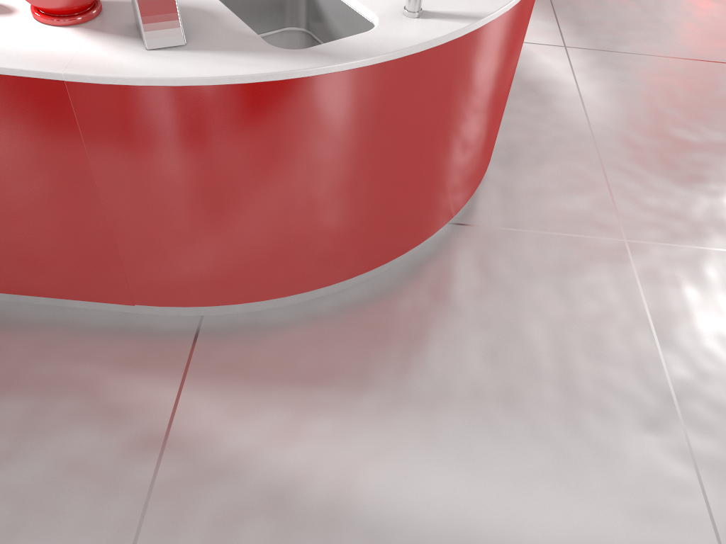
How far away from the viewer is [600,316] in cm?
215

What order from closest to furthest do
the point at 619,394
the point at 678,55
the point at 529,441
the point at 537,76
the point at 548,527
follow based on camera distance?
1. the point at 548,527
2. the point at 529,441
3. the point at 619,394
4. the point at 537,76
5. the point at 678,55

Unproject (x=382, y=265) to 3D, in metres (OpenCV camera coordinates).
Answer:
(0.07, -0.02, 2.19)

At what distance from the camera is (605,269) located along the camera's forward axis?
2.30m

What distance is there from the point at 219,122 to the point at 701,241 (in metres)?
1.94

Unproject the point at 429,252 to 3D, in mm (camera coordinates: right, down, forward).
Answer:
(242, -71, 2295)

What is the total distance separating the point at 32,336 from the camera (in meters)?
1.93

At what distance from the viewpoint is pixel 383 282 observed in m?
2.18

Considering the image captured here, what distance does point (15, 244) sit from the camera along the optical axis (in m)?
1.75

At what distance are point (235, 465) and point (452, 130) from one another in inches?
44.9

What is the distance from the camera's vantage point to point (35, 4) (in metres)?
1.42

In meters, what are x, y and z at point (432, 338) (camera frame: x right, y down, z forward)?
(0.23, 0.21, 2.04)

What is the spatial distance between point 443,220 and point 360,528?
108 cm

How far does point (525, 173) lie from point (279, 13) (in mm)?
1271

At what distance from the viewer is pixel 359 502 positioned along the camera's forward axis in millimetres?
1657

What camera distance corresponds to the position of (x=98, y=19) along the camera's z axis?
1498 mm

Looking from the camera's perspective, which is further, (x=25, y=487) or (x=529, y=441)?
(x=529, y=441)

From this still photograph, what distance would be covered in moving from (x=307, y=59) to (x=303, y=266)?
662mm

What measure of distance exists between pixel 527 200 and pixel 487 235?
0.29 metres

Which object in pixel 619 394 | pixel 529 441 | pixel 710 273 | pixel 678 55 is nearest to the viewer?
pixel 529 441

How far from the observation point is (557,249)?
92.7 inches

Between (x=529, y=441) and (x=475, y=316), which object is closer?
(x=529, y=441)

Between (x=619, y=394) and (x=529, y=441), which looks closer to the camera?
(x=529, y=441)
